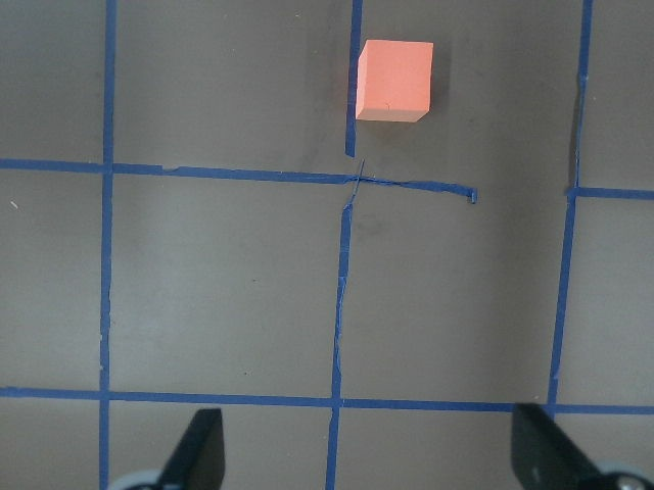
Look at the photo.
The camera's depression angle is 84 deg.
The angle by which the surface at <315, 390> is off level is 0 deg.
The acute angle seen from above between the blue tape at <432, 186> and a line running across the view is 11 deg.
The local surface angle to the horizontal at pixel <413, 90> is 1 deg.
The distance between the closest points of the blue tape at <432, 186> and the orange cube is 2 inches.
